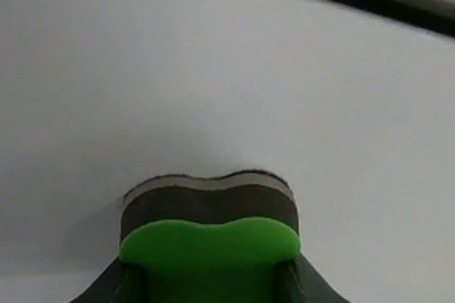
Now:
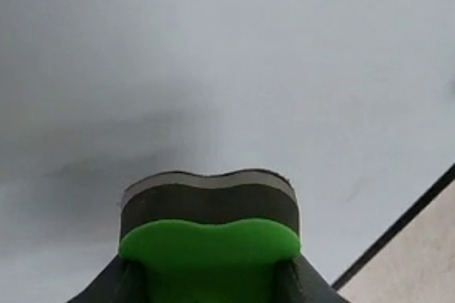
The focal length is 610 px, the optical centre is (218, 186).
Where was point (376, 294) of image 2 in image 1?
out of view
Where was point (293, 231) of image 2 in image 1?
on the gripper
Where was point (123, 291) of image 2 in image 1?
on the gripper
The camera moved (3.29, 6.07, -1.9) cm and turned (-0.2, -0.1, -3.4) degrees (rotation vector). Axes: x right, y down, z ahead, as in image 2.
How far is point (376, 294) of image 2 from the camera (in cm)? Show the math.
Same point in image 1: out of view, so can't triangulate
Depth by eye ≈ 34.2 cm
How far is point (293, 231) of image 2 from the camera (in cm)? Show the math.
Same point in image 1: it moves with the camera, so can't triangulate
Depth by eye ≈ 12.7 cm
